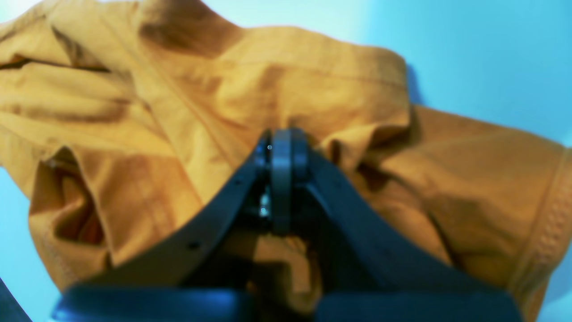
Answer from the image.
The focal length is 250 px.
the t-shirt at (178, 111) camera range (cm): 12.5
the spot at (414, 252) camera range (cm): 5.6
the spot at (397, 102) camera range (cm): 10.1
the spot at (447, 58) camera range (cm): 10.6
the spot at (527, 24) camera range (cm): 9.7
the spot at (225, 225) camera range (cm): 6.5
